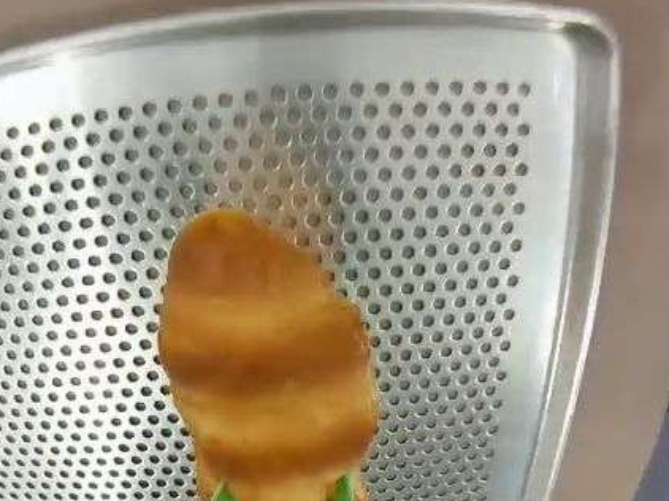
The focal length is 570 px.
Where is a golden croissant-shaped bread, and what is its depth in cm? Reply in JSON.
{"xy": [263, 351], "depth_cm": 11.2}
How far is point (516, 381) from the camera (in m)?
0.222
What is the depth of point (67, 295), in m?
0.199
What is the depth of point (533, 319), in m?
0.208
